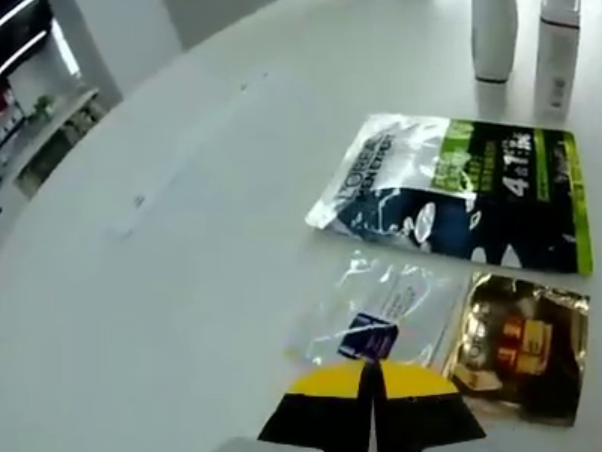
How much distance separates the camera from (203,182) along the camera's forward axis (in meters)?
0.267

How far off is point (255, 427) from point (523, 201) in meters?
0.179

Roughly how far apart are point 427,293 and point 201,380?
4.92 inches

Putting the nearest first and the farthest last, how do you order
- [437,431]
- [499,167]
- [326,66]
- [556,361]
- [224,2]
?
1. [437,431]
2. [556,361]
3. [499,167]
4. [326,66]
5. [224,2]

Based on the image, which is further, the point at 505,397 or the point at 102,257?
the point at 102,257

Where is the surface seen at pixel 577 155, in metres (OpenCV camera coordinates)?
(0.173, -0.046, 0.142)

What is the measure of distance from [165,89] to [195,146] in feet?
1.151

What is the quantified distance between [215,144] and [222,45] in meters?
0.493

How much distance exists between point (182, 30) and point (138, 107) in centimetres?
226.9

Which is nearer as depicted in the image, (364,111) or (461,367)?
(461,367)

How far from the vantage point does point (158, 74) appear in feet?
2.354

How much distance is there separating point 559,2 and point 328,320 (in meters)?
0.235

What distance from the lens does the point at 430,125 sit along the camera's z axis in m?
0.205

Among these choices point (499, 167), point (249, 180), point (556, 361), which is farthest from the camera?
point (249, 180)

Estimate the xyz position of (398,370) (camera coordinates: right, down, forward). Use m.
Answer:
(0.029, 0.046, 0.090)

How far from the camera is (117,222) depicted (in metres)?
0.286

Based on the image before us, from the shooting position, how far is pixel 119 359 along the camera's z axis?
0.179 m

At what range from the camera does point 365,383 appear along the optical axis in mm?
90

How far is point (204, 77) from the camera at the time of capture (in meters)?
0.498

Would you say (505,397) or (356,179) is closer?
(505,397)

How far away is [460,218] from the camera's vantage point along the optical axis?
15.1cm

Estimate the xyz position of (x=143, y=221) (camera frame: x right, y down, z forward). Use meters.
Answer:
(-0.145, -0.003, 0.266)

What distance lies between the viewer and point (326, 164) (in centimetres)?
22.3
